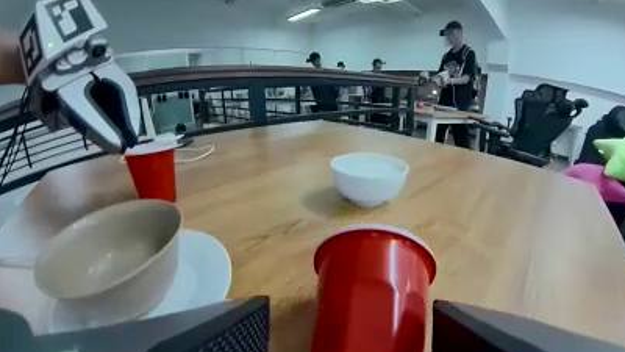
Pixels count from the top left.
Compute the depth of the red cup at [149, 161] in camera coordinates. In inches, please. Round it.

9 in

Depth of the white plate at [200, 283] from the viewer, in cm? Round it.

15 cm

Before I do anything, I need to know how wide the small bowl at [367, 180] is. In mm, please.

81 mm

